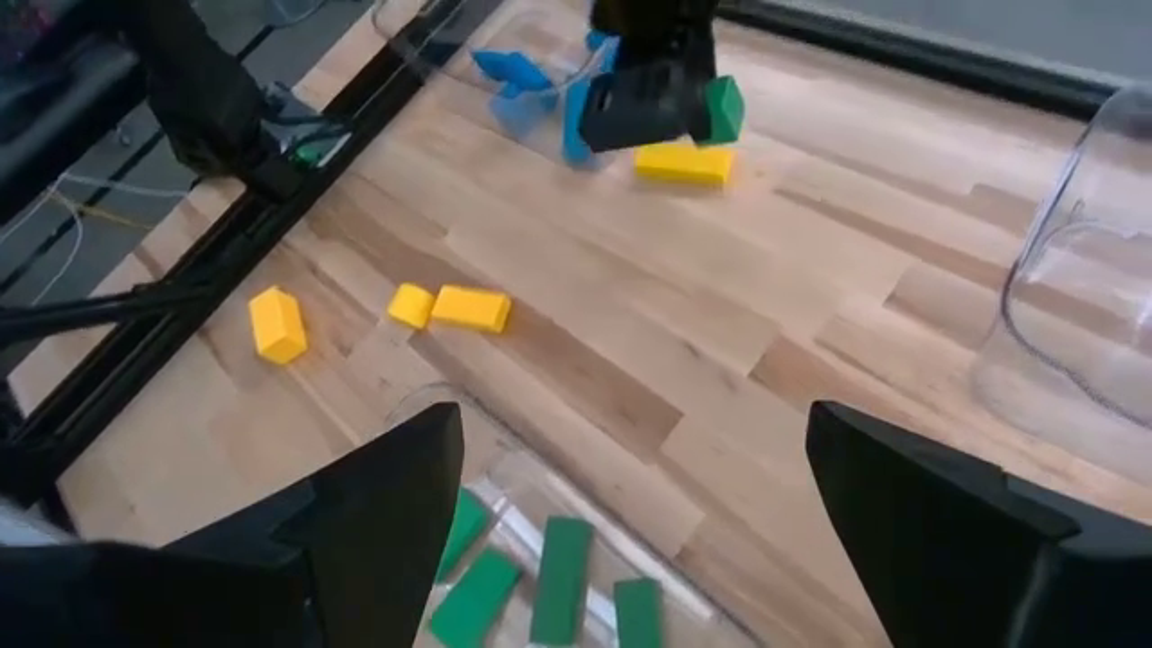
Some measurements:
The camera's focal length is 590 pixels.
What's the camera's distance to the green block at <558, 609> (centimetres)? 36.2
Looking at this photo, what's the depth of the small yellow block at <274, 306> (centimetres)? 52.7
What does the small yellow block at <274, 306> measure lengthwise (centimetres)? 7.1
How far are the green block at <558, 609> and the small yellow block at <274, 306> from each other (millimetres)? 367
